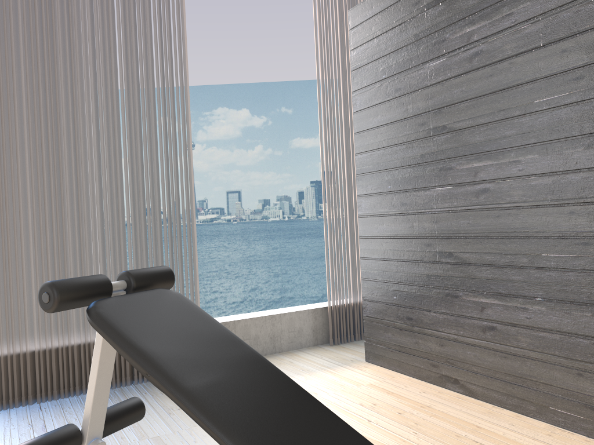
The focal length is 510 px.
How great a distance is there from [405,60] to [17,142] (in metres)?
2.05

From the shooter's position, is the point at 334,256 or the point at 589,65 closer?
the point at 589,65

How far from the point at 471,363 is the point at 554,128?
112 cm

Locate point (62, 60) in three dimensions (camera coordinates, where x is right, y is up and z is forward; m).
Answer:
(-1.25, 0.87, 2.75)

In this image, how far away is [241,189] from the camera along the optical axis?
32.3 m

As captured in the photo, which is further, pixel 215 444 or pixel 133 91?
pixel 133 91

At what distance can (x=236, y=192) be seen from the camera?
32.3 m

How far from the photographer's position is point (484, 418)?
217 centimetres

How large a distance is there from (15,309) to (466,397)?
2276mm

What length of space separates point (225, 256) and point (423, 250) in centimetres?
3018

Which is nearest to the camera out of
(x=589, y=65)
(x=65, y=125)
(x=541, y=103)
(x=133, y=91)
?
(x=589, y=65)

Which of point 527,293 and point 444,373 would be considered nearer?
point 527,293

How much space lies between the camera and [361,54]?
9.97ft

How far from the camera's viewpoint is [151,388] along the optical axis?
9.22 ft

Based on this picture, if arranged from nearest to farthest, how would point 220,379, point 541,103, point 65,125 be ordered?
point 220,379
point 541,103
point 65,125

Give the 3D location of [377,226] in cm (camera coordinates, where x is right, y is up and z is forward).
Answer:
(47, -2, 298)

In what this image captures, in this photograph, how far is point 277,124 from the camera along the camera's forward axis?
32.3 m

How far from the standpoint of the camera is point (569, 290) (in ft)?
6.51

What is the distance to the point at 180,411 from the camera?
2433 mm

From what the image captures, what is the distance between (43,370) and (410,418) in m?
1.86

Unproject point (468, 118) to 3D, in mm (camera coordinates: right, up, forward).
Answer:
(792, 479, 2369)

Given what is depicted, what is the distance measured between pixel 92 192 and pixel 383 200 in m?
1.61

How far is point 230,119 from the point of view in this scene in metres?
32.3
